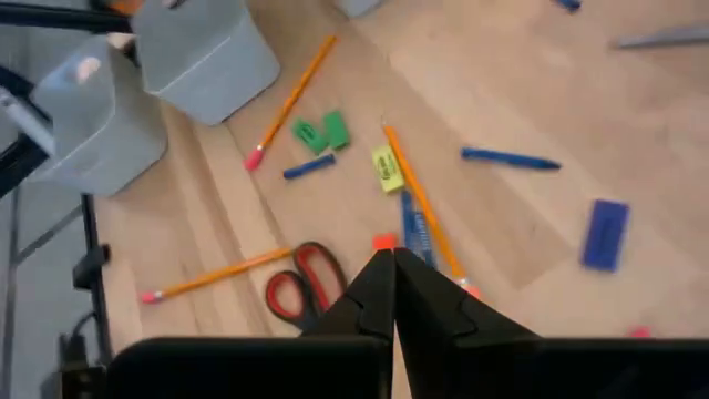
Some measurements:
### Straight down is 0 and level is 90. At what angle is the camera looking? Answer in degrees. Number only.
32

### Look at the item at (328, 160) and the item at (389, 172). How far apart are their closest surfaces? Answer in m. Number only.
0.041

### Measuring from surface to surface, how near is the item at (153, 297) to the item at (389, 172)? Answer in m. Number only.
0.103

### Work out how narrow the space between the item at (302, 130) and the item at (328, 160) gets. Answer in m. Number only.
0.010

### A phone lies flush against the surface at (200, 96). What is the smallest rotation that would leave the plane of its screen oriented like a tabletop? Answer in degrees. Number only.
85

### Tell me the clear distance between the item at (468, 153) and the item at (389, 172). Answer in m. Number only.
0.052

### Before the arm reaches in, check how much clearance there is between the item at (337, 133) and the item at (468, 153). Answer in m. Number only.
0.110

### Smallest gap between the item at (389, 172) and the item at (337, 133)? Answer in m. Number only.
0.032

